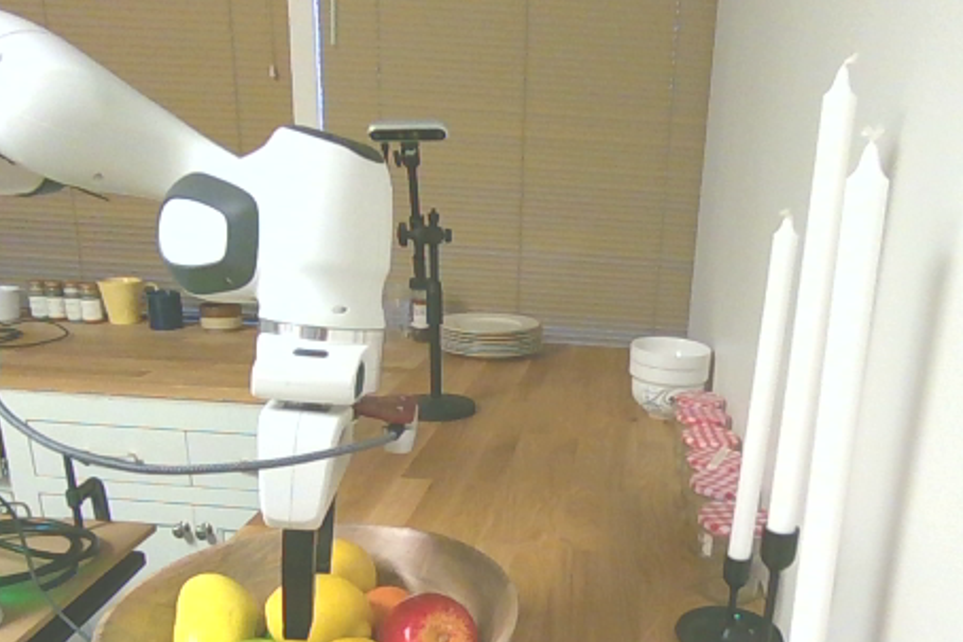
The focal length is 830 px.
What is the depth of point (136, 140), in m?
0.685
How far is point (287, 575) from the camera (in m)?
0.570
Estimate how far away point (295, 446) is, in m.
0.511
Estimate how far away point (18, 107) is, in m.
0.638
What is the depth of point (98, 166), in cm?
68.0
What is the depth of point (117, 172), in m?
0.691
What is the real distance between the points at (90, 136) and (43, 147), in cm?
3.5
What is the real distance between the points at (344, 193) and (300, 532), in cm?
22.6
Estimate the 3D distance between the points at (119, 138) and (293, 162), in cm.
24.5
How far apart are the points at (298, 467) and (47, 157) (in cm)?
37.8
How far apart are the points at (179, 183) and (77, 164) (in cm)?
17.1
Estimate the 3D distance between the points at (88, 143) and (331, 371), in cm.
33.8
